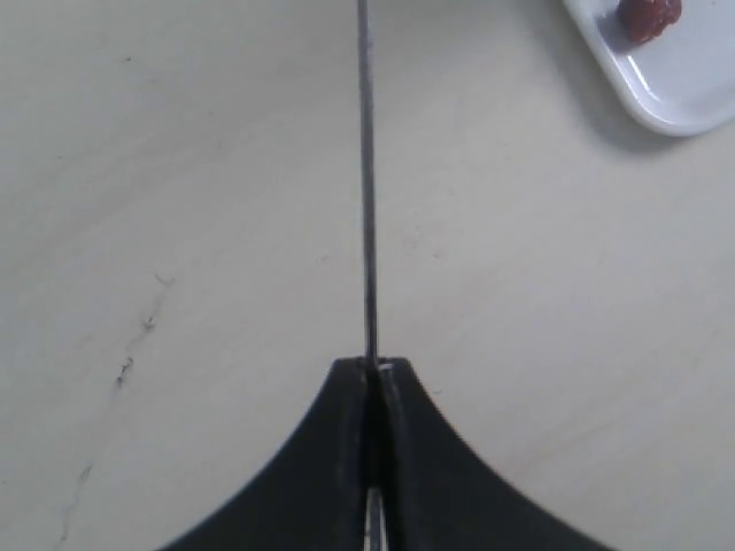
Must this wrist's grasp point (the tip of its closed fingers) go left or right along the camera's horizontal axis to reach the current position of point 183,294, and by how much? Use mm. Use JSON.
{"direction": "left", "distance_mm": 89}

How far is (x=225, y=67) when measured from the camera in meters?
0.277

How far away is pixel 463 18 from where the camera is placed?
0.279m

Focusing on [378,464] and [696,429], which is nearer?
[378,464]

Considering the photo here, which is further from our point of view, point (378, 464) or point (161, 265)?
point (161, 265)

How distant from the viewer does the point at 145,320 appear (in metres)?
0.272

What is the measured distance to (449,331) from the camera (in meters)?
0.273

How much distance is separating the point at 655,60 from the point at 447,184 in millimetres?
117

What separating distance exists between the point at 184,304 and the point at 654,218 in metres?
0.230

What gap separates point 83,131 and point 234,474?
18.0 centimetres

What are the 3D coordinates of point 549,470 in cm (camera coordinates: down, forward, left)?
(10.4, 27.0, -8.7)

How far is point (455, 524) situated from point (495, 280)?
0.717 ft

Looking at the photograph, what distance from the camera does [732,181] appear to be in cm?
27.7

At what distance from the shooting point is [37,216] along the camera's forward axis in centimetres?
27.3

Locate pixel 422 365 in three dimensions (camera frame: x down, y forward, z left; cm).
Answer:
(5.6, 27.2, -2.7)

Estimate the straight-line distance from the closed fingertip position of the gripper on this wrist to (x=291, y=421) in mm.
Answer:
163

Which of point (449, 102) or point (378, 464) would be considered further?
point (449, 102)

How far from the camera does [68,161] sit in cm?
27.5

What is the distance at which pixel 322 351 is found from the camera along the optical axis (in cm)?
27.2

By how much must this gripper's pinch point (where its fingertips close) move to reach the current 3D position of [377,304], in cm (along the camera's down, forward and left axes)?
(-0.5, 15.3, -0.4)

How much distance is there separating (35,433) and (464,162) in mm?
242

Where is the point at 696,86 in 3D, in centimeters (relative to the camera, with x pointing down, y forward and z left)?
(-7.9, 27.7, -16.0)

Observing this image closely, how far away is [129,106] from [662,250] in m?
0.267

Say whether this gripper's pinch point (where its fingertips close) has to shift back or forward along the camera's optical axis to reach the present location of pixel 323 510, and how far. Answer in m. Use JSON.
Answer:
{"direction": "back", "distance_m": 0.054}

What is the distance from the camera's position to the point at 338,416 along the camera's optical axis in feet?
0.296
